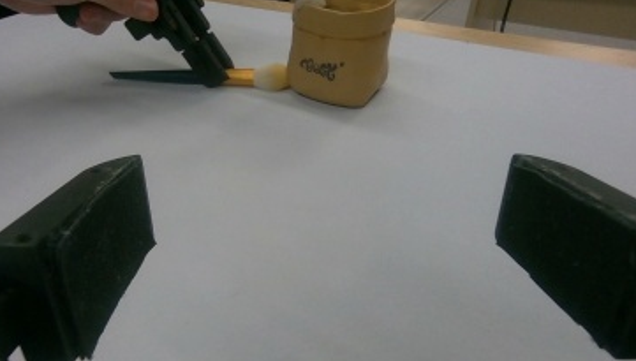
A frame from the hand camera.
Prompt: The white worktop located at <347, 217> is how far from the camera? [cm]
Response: 22.4

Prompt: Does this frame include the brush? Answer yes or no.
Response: Yes.

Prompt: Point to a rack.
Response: Not in view.

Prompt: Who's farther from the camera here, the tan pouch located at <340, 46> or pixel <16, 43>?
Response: pixel <16, 43>

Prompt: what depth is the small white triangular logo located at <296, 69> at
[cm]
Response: Not in this picture.

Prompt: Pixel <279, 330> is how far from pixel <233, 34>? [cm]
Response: 38.3

